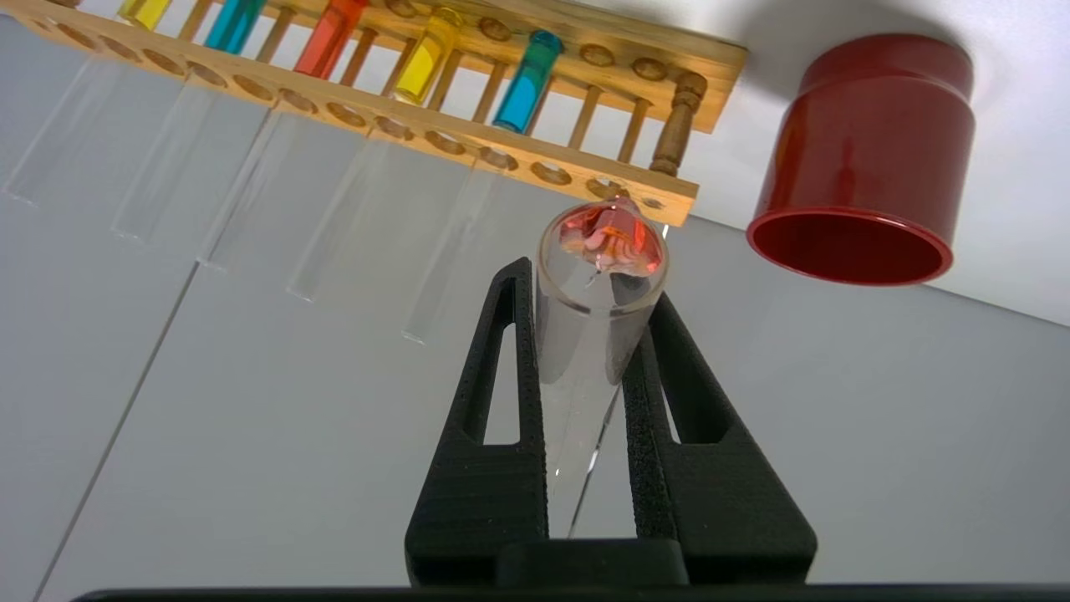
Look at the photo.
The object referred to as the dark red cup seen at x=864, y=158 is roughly 11.4 centimetres long.
